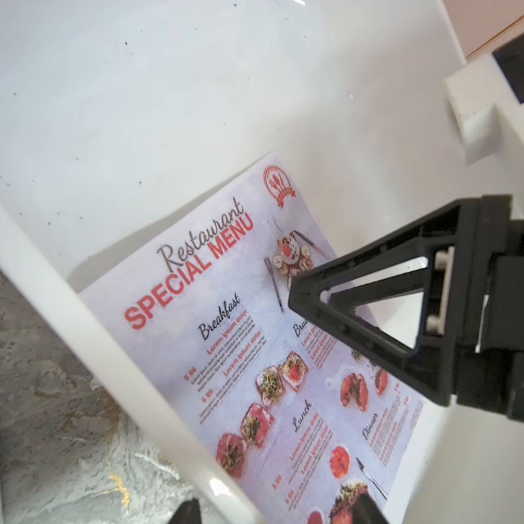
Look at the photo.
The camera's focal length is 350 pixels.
**Question:** Left/right offset of the white tray @ (164, 101) with respect to the end effector?
**Answer:** left by 2.1 inches

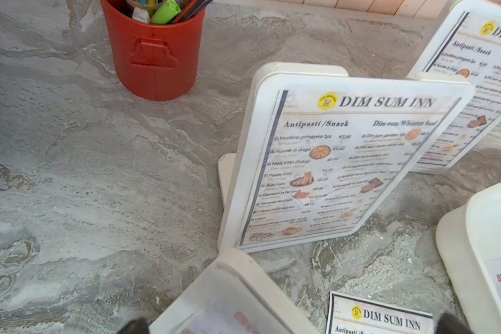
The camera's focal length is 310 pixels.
**Question:** Left/right offset of the menu holder @ (263, 284) with respect to the end effector?
**Answer:** left by 0.4 inches

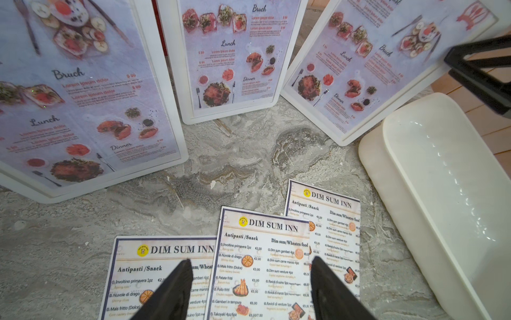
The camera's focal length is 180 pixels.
**Question:** Left/right offset of the lilac SPECIAL MENU sheet @ (235, 55) with respect to the end effector?
**Answer:** left by 0.8 inches

